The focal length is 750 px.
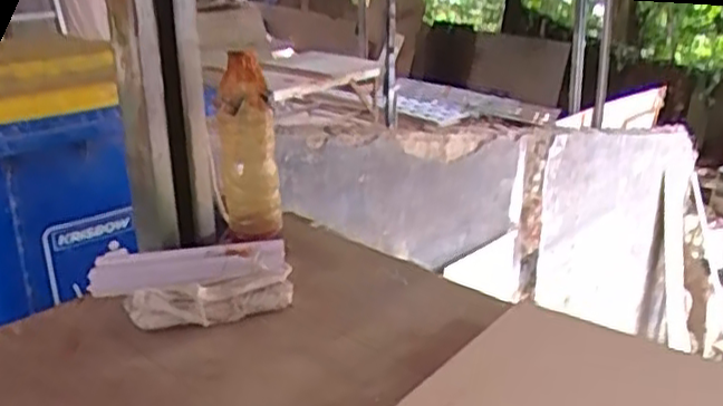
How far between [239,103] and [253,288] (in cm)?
27.3

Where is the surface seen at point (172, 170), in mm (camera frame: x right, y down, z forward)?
(-311, -54, 1234)

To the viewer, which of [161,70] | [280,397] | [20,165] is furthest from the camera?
[20,165]

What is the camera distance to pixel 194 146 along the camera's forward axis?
1201 mm

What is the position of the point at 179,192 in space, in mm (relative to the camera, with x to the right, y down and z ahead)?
(-304, -18, 1250)

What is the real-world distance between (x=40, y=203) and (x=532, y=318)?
100.1cm

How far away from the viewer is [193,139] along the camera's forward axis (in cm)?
119.9

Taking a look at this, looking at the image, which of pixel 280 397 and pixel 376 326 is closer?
pixel 280 397

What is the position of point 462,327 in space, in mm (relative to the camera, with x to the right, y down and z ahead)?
(129, 159, 957)

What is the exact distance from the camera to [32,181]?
1.425 m

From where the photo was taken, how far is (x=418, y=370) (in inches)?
33.98

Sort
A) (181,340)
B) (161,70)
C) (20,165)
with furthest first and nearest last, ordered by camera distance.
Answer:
(20,165)
(161,70)
(181,340)

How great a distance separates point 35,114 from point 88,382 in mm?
648

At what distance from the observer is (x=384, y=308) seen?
1.037 m

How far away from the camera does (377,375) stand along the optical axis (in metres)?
0.875

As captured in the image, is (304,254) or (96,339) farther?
(304,254)

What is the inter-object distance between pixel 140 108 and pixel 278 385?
1.653ft

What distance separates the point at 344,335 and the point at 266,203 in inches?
11.91

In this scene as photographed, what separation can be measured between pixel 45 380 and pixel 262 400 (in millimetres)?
274

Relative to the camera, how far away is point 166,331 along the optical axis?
3.147 feet

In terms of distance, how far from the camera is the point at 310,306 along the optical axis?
3.410 ft

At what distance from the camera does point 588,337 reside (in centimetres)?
82.7
